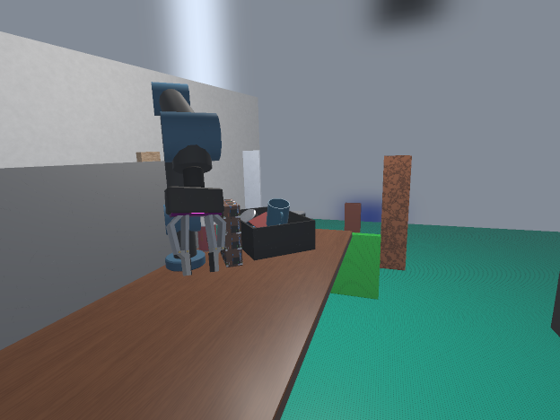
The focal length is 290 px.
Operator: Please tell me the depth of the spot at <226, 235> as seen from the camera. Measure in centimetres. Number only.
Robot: 98.6
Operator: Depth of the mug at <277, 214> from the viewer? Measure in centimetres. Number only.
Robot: 112.9
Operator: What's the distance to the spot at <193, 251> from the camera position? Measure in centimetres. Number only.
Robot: 101.8
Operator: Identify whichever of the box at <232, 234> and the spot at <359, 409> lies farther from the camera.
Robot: spot at <359, 409>
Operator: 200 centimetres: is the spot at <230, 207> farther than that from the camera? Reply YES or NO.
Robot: NO.
